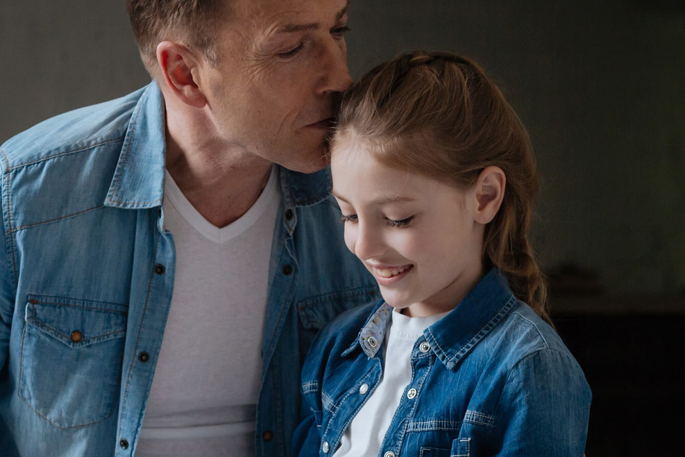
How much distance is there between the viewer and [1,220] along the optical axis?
160 cm

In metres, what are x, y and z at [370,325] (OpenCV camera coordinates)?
(0.03, 0.11, 1.56)

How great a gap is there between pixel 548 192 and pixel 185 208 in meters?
6.08

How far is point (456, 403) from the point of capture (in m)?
1.41

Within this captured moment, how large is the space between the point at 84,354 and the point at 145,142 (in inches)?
11.0

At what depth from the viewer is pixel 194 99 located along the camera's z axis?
1652 millimetres

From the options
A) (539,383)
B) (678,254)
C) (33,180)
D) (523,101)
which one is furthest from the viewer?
(678,254)

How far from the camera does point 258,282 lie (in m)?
1.73

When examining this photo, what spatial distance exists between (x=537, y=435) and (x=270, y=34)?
56 cm

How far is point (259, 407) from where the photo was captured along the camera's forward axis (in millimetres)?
1683

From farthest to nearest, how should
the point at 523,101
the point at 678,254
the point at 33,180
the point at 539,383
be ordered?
the point at 678,254, the point at 523,101, the point at 33,180, the point at 539,383

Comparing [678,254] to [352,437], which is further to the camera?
[678,254]

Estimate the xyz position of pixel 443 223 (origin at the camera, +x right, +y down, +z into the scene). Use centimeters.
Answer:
(11, -1, 142)

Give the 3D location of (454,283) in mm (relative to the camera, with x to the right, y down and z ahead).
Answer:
(125, 62, 1476)

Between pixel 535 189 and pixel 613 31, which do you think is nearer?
pixel 535 189

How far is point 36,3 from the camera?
4720 mm

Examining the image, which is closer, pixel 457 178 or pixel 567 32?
pixel 457 178

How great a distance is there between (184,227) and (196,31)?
0.27m

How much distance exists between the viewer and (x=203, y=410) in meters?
1.70

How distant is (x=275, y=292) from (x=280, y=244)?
0.06 meters

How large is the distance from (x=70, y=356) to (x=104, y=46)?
3.55 m

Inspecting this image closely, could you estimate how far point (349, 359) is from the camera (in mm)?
1580

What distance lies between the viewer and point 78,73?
16.1 feet
